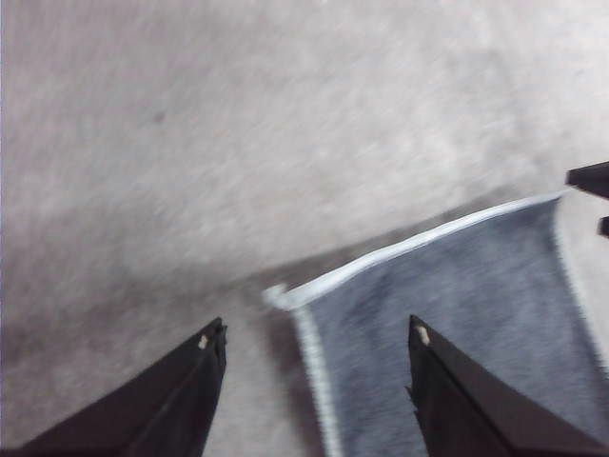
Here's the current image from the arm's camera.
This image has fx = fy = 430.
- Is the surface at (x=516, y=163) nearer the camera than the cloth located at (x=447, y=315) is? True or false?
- false
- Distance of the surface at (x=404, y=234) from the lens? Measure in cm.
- 23.0 cm
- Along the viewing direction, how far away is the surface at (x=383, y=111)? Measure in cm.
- 24.7 cm
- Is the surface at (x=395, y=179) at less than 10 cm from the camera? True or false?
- false
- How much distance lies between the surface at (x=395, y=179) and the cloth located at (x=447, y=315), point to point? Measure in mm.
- 78 mm
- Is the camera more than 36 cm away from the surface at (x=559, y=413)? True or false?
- false
